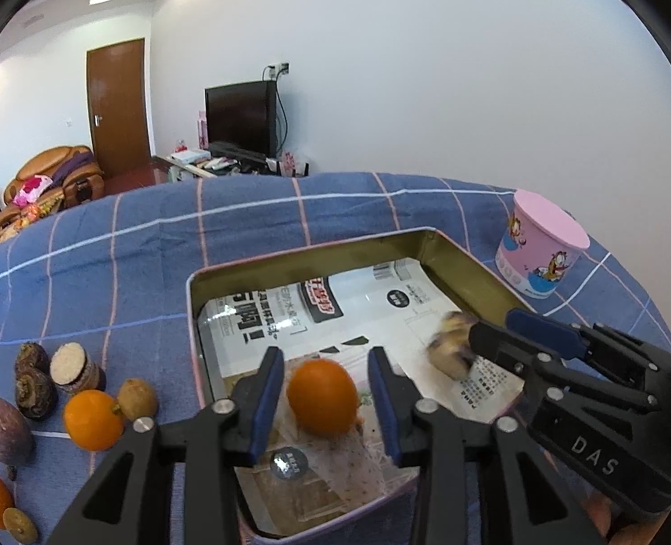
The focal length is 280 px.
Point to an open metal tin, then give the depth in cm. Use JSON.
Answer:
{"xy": [305, 252], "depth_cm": 18.7}

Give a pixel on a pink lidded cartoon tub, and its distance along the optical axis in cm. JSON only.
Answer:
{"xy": [539, 257], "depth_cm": 21.5}

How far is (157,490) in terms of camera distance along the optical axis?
4.1 centimetres

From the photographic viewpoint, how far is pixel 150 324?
169mm

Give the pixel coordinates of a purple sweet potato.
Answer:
(5, 429)

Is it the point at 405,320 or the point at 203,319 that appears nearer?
the point at 203,319

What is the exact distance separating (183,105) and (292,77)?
1.666 m

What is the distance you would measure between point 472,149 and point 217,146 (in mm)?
1600

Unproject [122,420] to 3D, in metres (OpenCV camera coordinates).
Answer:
(-0.115, 0.080, 0.099)

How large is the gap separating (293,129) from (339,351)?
147.0 cm

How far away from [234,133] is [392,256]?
165.0cm

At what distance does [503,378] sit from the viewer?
15.7cm

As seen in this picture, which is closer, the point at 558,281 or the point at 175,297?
the point at 175,297

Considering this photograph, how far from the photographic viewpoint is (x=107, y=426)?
88mm

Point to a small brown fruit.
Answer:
(19, 524)

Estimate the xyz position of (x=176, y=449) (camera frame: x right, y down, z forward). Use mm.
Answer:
(-45, 50, 57)

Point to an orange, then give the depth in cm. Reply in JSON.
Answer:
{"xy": [322, 397], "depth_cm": 11.7}

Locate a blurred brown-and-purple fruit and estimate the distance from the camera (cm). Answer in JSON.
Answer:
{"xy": [451, 346], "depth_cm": 15.7}

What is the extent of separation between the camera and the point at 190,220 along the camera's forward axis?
0.212 metres

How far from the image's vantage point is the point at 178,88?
2011 mm

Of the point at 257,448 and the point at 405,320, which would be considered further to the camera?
the point at 405,320

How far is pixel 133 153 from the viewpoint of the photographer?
287.8 centimetres

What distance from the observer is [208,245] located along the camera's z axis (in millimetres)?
213
